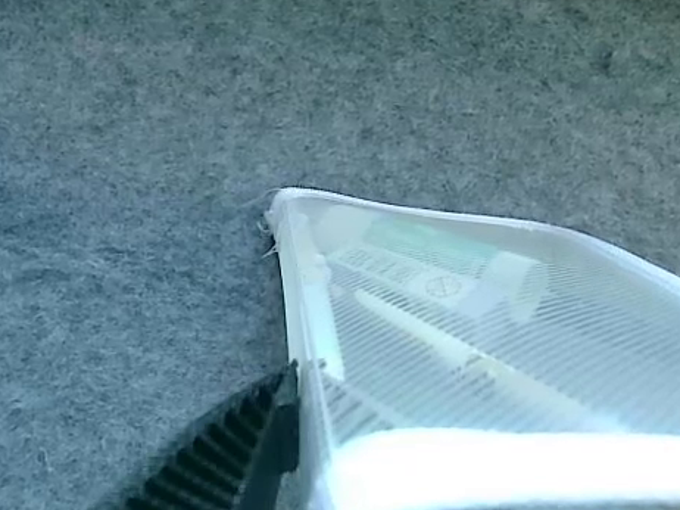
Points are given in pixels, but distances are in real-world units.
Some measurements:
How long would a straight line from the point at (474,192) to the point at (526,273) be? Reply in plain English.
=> The straight-line distance between the point at (474,192) and the point at (526,273) is 4.9 cm.
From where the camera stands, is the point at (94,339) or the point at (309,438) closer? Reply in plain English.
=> When the point at (94,339) and the point at (309,438) are compared by distance to the camera, the closer is the point at (309,438).
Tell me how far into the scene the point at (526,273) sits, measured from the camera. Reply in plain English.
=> From the lens, the point at (526,273) is about 26.8 cm away.
